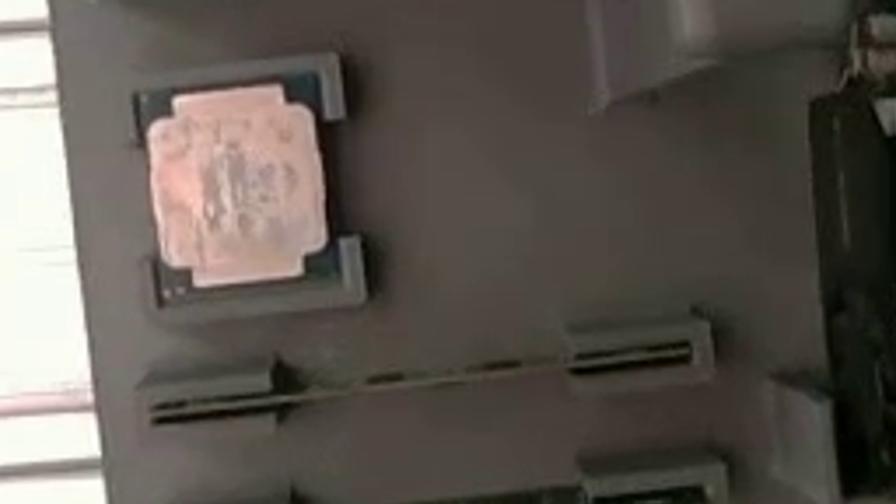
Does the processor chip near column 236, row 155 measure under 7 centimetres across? yep
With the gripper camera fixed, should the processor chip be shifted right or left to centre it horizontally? right
